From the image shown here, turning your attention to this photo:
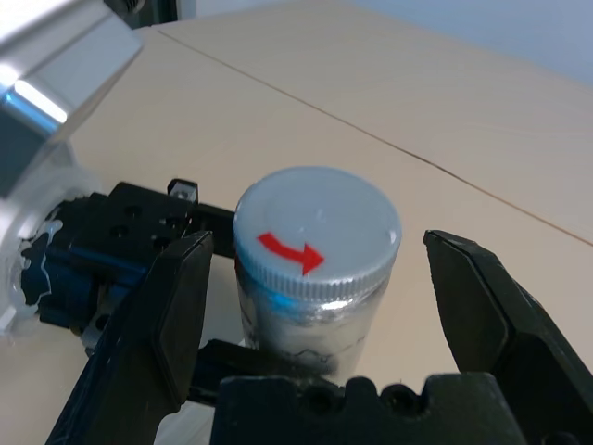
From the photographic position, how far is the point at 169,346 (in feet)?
0.265

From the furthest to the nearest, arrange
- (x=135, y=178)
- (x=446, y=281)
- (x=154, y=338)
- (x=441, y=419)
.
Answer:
(x=135, y=178)
(x=446, y=281)
(x=154, y=338)
(x=441, y=419)

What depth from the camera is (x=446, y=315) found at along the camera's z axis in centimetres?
11.0

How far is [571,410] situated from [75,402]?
90 millimetres

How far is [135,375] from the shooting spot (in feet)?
0.244

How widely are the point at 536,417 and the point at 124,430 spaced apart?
8.3cm

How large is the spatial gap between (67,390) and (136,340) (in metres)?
0.221

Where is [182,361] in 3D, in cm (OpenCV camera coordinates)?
(-2.6, 3.4, 8.9)

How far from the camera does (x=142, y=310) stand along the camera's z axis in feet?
0.269

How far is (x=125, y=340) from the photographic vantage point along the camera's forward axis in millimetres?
75

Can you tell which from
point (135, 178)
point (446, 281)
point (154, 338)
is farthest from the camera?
point (135, 178)

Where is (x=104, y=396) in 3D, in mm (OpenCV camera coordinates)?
(-34, 31, 65)

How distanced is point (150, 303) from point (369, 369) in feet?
0.761

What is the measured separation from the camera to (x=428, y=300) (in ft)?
1.078

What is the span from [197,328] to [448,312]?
0.243 ft

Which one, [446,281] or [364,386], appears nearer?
[364,386]

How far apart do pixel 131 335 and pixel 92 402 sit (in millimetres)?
15

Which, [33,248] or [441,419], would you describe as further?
[33,248]

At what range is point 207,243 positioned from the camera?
120 mm

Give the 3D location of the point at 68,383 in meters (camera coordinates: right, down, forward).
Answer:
(-0.150, 0.109, 0.243)

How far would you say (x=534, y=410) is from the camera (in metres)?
0.075

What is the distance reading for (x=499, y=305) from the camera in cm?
8.4

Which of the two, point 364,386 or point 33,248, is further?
point 33,248
